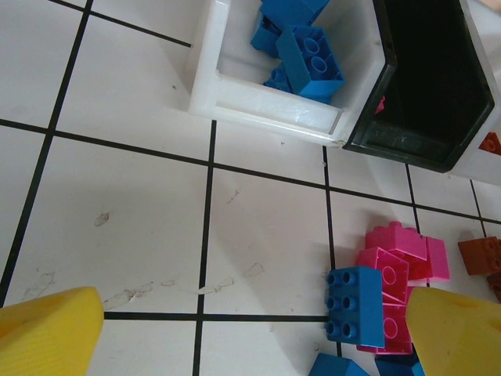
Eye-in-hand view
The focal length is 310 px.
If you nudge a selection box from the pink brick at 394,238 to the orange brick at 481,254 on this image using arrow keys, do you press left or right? Right
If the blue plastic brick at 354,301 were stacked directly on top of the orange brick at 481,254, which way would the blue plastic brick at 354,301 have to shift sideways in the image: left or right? Right
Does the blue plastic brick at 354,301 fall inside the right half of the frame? Yes
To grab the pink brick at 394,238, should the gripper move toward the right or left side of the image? Right
